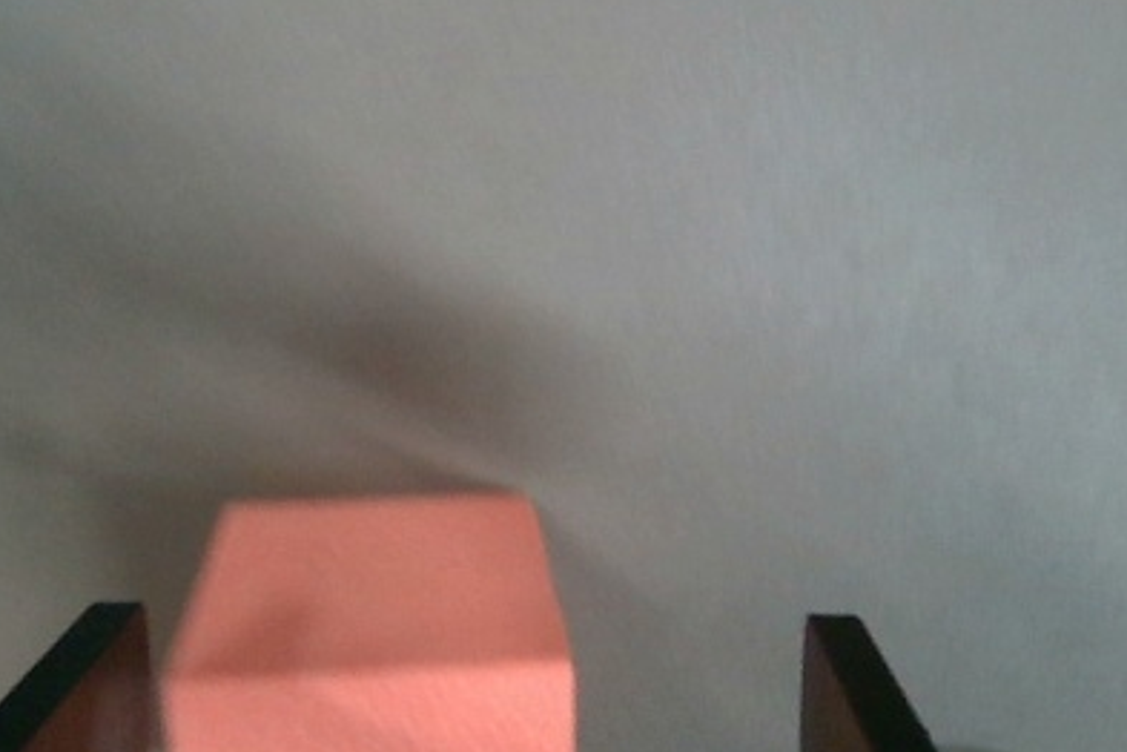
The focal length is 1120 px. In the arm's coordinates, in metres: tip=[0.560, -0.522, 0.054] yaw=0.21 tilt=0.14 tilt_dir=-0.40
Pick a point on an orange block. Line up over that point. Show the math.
Orange block: at (374, 698)
Going straight down, the gripper lands at: (478, 668)
Error right in the image ≈ -0.015 m
Error up in the image ≈ -0.002 m
Image right, in the arm's axes = (cos(yaw), sin(yaw)) = (cos(0.21), sin(0.21)) = (0.978, 0.208)
Image up, in the arm's axes = (-sin(yaw), cos(yaw)) = (-0.208, 0.978)
Move = error right * image right + error up * image up = -0.015 * (0.978, 0.208) + (-0.002) * (-0.208, 0.978) = (-0.014, -0.005) m
Target = tip + move = (0.560, -0.522) + (-0.014, -0.005) = (0.546, -0.527) m
Length of the move = sqrt((-0.014)^2 + (-0.005)^2) = 0.015 m
Lined up before moving (within 0.02 m)? 0.015 < 0.02, so yes
